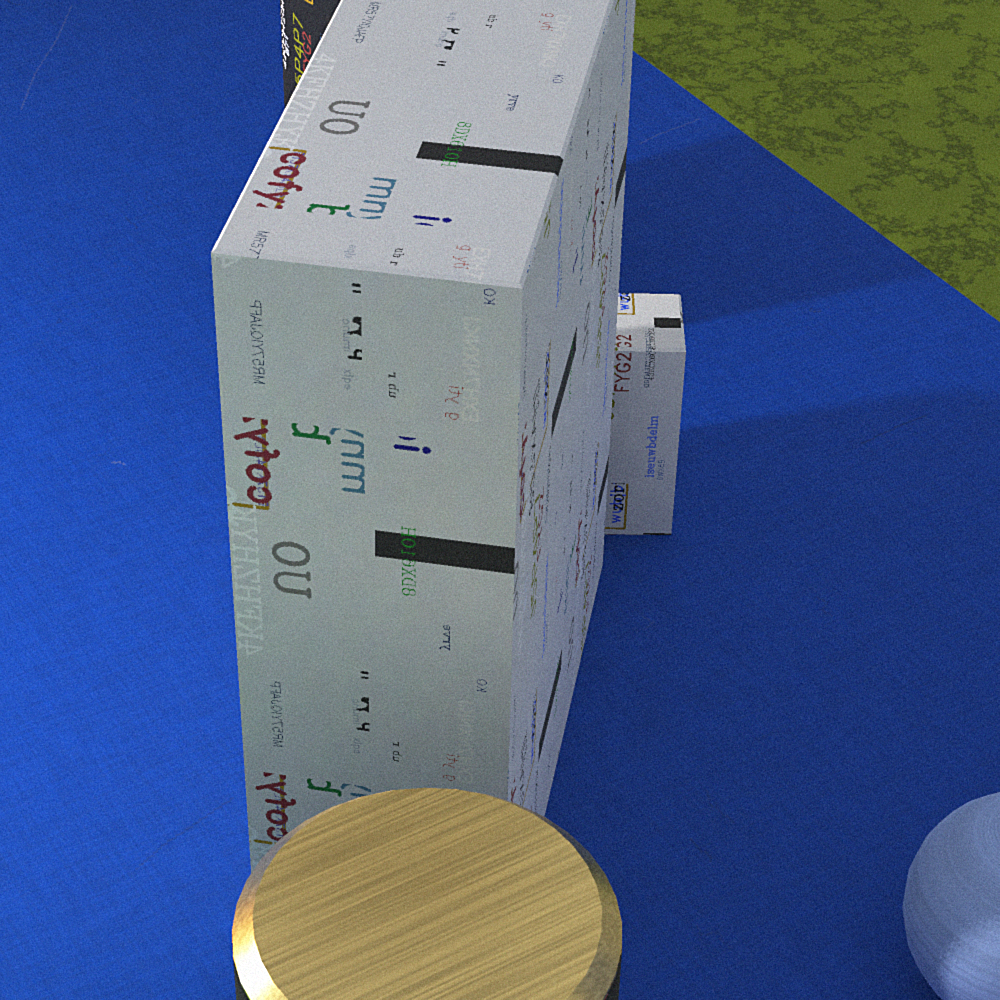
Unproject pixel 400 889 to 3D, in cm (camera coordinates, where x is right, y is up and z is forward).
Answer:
(-1.9, -7.4, 46.0)

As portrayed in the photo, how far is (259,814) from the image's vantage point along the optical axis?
0.554 meters

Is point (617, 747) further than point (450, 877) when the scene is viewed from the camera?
Yes

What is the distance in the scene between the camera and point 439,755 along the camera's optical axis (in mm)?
532

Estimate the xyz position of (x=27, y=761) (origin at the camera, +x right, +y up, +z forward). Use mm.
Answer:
(-126, -69, 641)

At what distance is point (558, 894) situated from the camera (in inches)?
18.08

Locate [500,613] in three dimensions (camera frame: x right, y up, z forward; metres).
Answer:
(0.000, -0.024, 0.503)

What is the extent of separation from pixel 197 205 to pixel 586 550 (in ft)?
0.910

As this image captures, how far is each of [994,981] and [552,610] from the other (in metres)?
0.134

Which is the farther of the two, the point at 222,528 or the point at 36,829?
the point at 222,528

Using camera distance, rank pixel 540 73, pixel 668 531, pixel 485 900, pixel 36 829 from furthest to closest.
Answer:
1. pixel 668 531
2. pixel 36 829
3. pixel 540 73
4. pixel 485 900

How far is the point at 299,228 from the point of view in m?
0.467

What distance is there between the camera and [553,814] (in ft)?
2.063

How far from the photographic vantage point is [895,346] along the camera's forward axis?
0.802 meters

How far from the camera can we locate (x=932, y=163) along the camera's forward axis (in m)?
2.317

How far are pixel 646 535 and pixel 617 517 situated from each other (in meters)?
0.012

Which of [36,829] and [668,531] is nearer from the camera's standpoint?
[36,829]

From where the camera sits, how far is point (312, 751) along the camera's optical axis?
0.538 m

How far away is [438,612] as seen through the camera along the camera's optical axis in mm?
506

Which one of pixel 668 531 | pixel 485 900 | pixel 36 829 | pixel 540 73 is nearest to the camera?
pixel 485 900

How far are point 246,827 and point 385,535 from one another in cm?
15.5

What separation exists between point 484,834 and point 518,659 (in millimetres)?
61

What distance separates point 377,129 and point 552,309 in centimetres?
5.2
